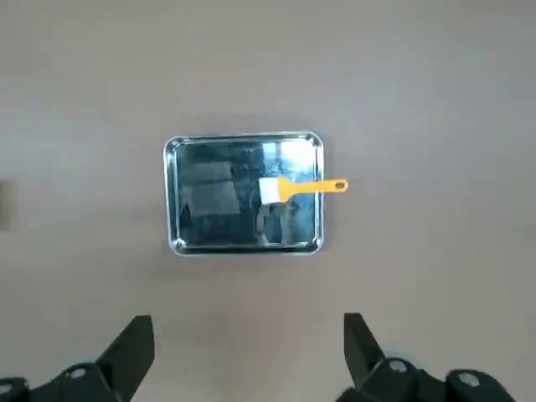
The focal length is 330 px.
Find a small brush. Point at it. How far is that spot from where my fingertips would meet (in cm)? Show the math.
Where the fingertips would meet: at (251, 316), depth: about 15.6 cm
Small brush: at (276, 188), depth: about 55.4 cm
Forward = object depth - fingertip depth = 55.4 - 15.6 = 39.8 cm
Right of the fingertips: about 2.2 cm
Down from the fingertips: about -7.8 cm
Distance = sqrt(forward^2 + right^2 + down^2) = sqrt(39.8^2 + 2.2^2 + (-7.8)^2) = 40.6 cm
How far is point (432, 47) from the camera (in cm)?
51.7
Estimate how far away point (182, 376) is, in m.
0.61
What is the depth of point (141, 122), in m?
0.56
